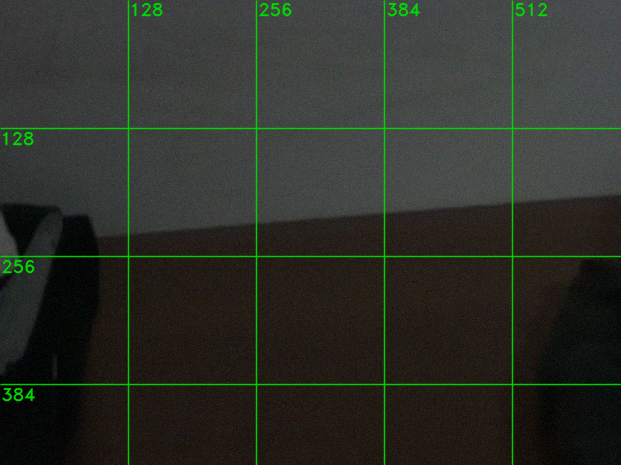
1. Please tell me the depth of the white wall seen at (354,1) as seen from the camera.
57.7 cm
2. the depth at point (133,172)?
62.2 cm
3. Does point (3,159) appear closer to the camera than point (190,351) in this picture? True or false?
false
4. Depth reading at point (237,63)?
59.2 cm
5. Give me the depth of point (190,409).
42.8 cm
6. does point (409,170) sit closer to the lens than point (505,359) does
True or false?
false
